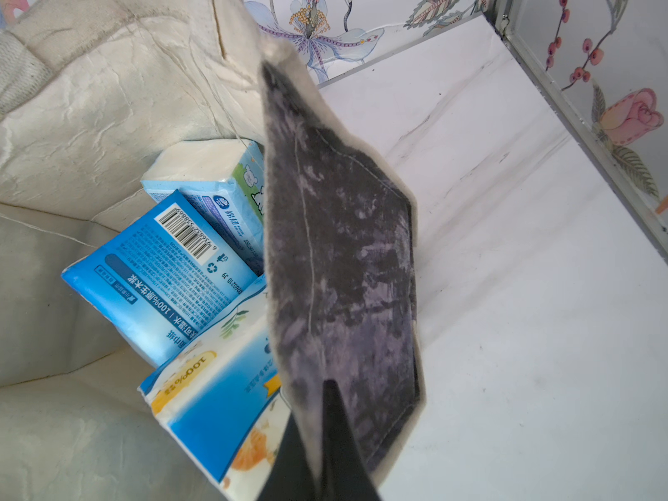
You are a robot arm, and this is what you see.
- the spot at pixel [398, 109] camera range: 40.6cm
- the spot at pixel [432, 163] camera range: 36.4cm
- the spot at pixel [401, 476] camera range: 27.3cm
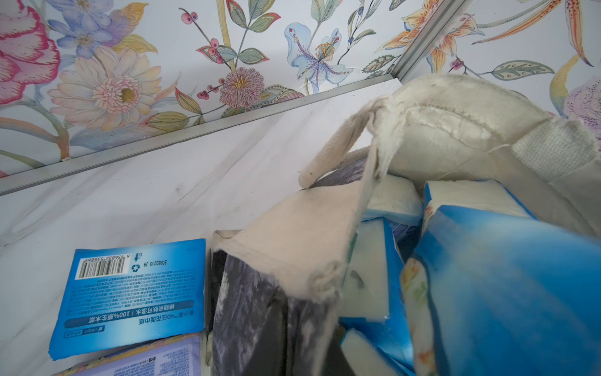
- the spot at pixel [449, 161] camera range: 18.9cm
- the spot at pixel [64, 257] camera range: 27.1cm
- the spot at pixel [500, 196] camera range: 17.6cm
